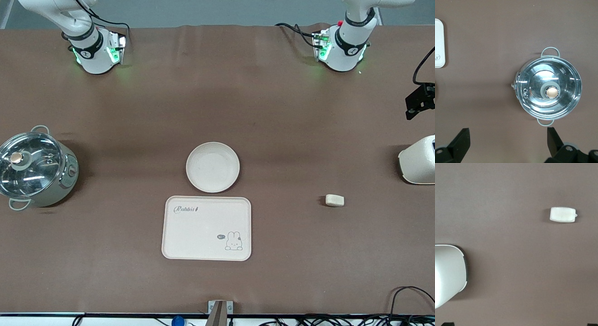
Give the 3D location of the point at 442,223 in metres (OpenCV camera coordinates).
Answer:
(-0.198, -0.057, 0.622)

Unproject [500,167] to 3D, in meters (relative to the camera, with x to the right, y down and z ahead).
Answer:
(-0.041, -0.198, 0.589)

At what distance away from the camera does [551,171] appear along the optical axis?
0.574 meters

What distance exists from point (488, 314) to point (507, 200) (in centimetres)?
32.0

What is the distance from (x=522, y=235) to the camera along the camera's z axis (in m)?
0.599

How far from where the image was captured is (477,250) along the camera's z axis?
618mm

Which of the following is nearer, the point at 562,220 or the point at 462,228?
the point at 562,220

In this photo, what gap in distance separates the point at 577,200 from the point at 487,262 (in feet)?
0.960

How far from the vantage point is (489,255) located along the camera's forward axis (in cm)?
61.5

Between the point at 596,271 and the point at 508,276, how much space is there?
0.237 m

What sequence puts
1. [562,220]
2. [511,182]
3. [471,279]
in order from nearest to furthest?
[562,220], [511,182], [471,279]

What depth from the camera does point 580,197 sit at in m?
0.572

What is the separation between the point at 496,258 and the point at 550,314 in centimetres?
21.6

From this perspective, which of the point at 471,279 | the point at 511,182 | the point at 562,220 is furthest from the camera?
the point at 471,279

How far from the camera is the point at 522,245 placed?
602mm

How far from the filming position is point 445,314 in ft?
2.124

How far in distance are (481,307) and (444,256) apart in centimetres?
19.7

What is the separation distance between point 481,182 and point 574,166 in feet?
0.799

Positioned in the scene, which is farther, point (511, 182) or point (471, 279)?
point (471, 279)

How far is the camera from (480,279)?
62.5 centimetres

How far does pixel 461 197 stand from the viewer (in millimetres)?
609

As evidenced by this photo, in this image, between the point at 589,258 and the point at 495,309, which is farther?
the point at 495,309

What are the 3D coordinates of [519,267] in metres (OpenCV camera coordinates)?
(0.010, 0.061, 0.608)
